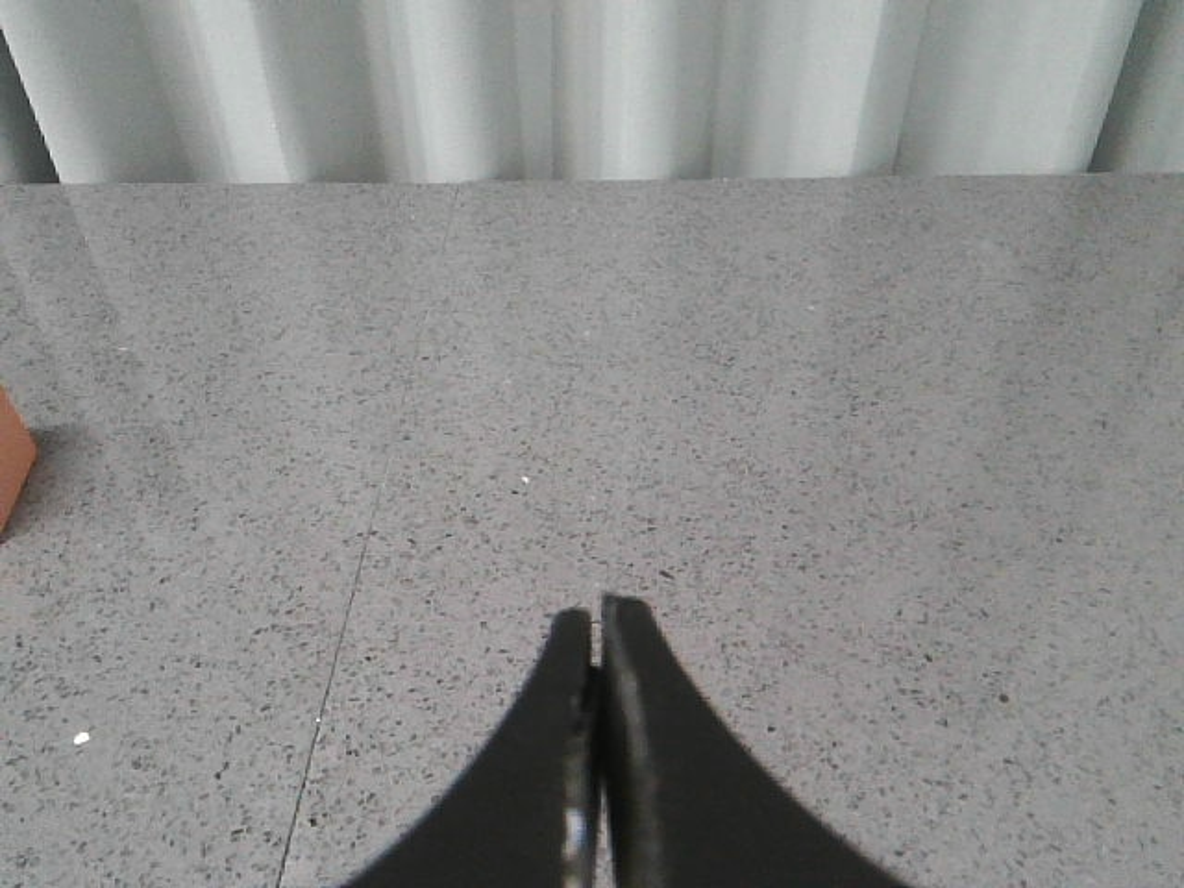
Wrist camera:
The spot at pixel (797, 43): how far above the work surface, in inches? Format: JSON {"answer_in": 3.2}
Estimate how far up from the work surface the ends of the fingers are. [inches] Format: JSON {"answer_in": 7.1}
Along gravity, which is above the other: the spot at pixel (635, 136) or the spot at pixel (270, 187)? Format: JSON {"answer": "spot at pixel (635, 136)"}
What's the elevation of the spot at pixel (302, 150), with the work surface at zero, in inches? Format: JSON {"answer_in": 0.9}
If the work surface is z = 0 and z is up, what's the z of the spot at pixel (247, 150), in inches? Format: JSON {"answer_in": 0.8}
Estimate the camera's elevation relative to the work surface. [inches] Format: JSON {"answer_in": 11.0}
